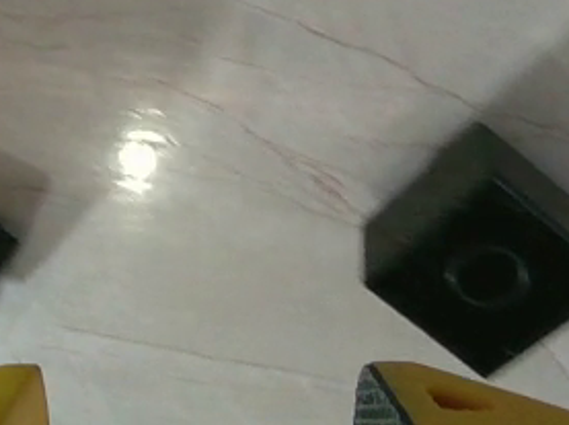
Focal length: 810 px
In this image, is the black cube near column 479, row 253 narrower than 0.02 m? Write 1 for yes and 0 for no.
0
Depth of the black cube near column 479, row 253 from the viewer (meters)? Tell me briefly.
0.138 m, roughly.
